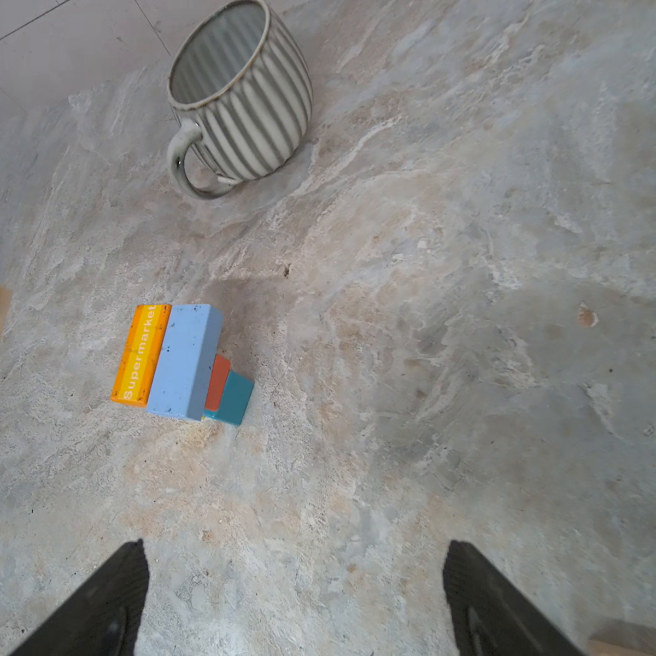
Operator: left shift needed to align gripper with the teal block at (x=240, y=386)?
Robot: Yes
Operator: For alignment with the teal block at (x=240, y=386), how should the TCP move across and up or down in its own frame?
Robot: Left 31 millimeters, then down 38 millimeters
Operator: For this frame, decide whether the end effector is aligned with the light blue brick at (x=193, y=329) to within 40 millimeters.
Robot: No
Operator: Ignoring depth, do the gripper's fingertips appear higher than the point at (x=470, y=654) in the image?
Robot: Yes
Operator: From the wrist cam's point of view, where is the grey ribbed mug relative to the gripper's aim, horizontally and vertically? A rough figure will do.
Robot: Left 29 millimeters, then up 127 millimeters
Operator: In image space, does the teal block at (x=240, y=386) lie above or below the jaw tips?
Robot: Above
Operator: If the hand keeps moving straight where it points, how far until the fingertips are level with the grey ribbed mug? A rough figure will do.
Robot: Approx. 216 millimeters
